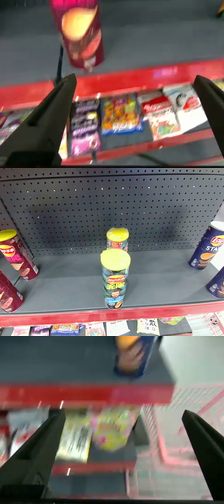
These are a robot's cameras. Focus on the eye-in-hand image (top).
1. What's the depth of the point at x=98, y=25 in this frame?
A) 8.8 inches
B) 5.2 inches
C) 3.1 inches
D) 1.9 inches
A)
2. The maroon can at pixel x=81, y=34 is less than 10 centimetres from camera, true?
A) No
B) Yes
A)
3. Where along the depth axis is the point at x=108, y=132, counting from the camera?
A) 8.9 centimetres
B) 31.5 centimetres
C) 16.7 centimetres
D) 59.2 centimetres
D)
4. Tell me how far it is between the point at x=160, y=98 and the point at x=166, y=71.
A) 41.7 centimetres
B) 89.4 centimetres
A)
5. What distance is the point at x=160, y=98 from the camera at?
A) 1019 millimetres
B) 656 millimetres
B)
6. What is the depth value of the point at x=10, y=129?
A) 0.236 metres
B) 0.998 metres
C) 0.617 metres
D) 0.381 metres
C)
